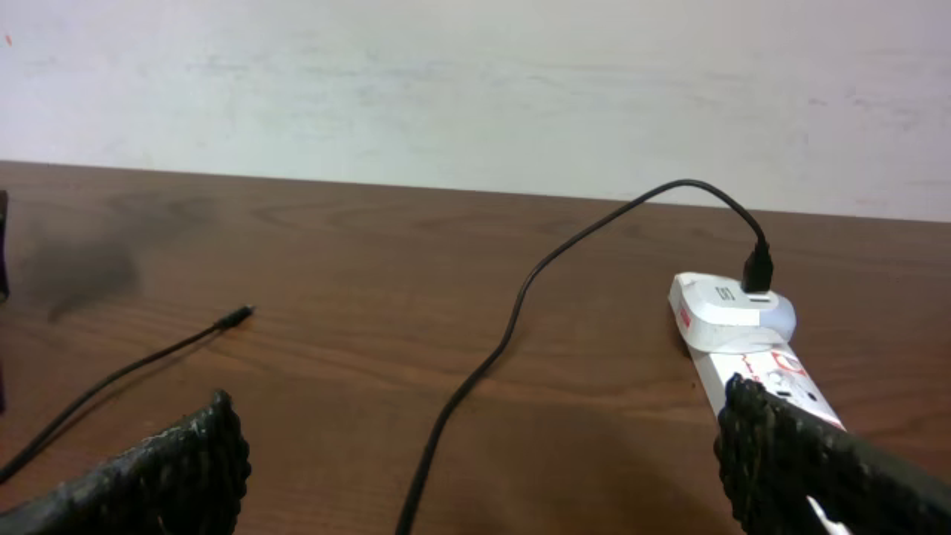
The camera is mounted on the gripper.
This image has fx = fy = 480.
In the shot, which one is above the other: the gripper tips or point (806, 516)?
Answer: The gripper tips appear above point (806, 516) in the shot.
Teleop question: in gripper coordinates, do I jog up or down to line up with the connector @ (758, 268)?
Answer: It's down.
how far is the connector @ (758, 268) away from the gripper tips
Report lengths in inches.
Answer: About 11.7 in straight-line.
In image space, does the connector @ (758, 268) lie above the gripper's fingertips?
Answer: Yes.
